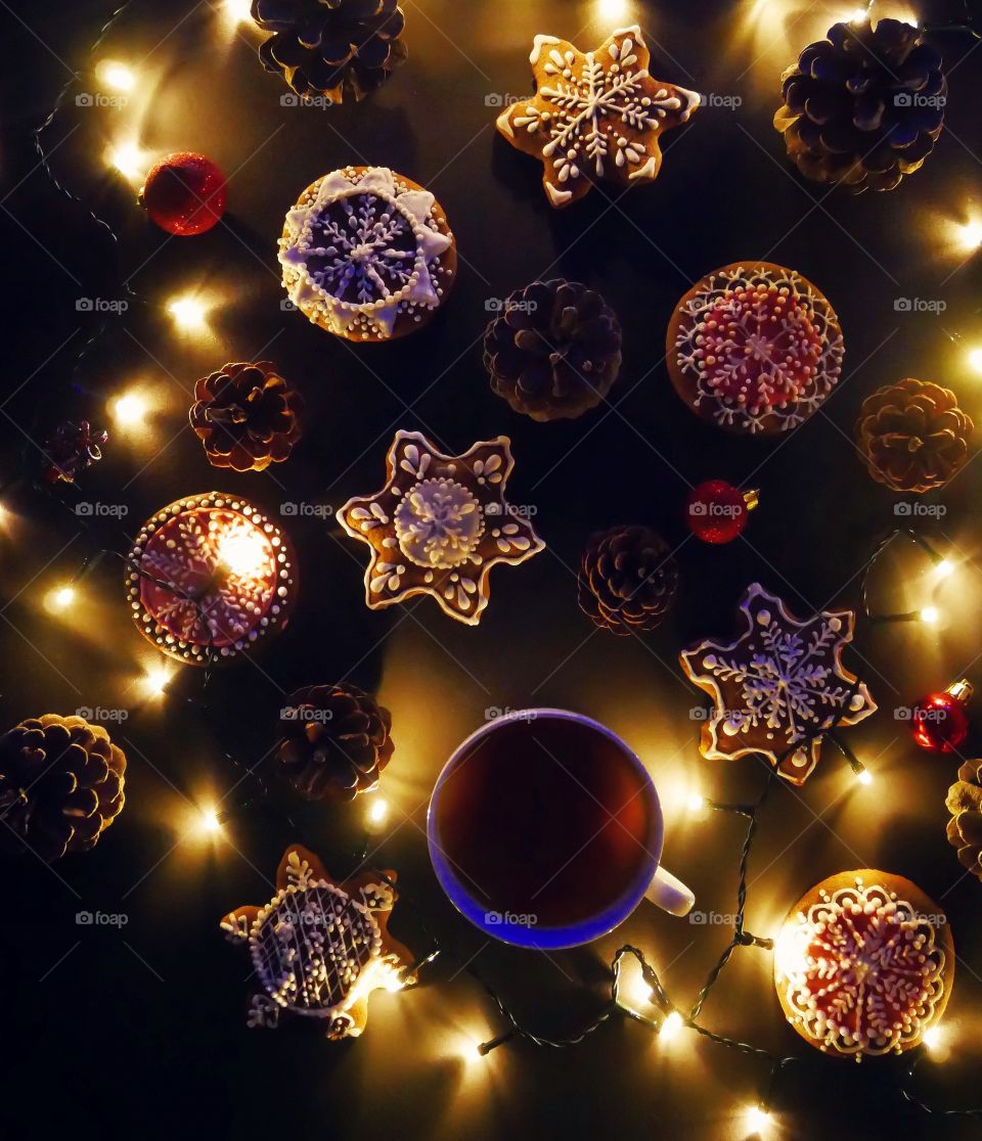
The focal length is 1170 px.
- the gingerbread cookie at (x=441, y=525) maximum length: 8.2 cm.
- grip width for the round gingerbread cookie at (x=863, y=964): 7.0 cm.
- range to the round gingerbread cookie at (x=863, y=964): 43.7 cm.
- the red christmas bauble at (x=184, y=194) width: 3.3 cm.
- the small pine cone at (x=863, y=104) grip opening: 6.6 cm.
